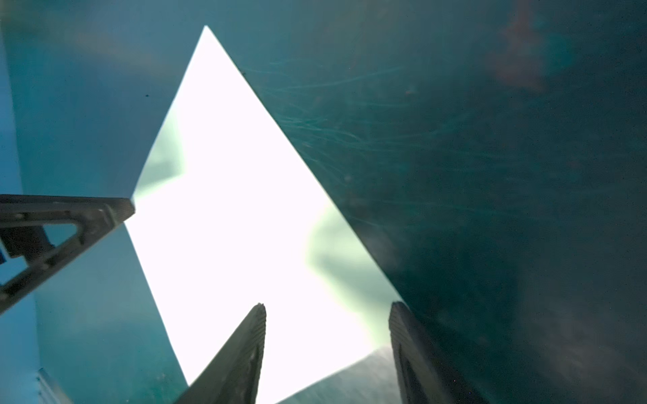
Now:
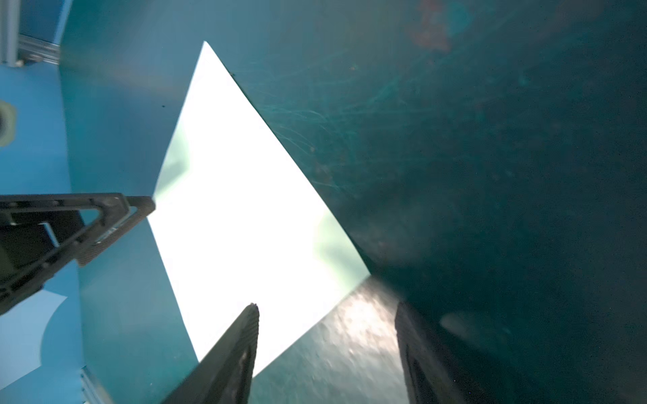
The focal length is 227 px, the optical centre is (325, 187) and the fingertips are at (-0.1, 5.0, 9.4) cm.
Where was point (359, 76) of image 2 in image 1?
[416, 103]
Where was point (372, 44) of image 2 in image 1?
[437, 67]
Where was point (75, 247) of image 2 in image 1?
[46, 271]
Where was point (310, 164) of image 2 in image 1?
[343, 195]
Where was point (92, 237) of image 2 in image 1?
[68, 258]
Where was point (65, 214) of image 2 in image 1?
[23, 230]
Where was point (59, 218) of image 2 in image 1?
[15, 234]
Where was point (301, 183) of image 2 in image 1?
[324, 206]
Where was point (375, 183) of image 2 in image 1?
[428, 230]
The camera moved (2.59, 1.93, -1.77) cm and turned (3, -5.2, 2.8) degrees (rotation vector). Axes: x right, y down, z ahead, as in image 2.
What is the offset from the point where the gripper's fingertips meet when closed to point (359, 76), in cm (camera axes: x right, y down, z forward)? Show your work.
In image 1: (416, 103)
Lens distortion: small
Without the rotation = (416, 103) rotated by (-3, 5.2, -2.8) degrees = (435, 108)
Shift in x = 435 − 359 = 76 px
Pixels from centre = 435 − 325 = 110 px
Depth = (focal length × move right − pixels from centre × move ahead) ÷ shift = (227 × 2.59 − 110 × (-1.77)) ÷ 76 = (587.93 − (-194.7)) ÷ 76 = 782.63 ÷ 76 = 10.3 cm
Right of the camera ≈ 1.5 cm
Down from the camera ≈ -4.7 cm
From the fingertips = (right, down, depth) − fingertips = (1.5, -4.7, 10.3) − (-0.1, 5.0, 9.4) = (1.6, -9.7, 0.9) cm
Would closing now pinch that exact spot? no
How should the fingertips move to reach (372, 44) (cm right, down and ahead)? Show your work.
In image 1: (437, 67)
Lens distortion: small
Without the rotation = (437, 67) rotated by (-3, 5.2, -2.8) degrees = (454, 71)
Shift in x = 454 − 372 = 82 px
Pixels from centre = 454 − 325 = 129 px
Depth = (focal length × move right − pixels from centre × move ahead) ÷ shift = (227 × 2.59 − 129 × (-1.77)) ÷ 82 = (587.93 − (-228.33)) ÷ 82 = 816.26 ÷ 82 = 10.0 cm
Right of the camera ≈ 2.0 cm
Down from the camera ≈ -5.9 cm
From the fingertips = (right, down, depth) − fingertips = (2.0, -5.9, 10.0) − (-0.1, 5.0, 9.4) = (2.1, -10.9, 0.6) cm
Would closing now pinch that exact spot? no
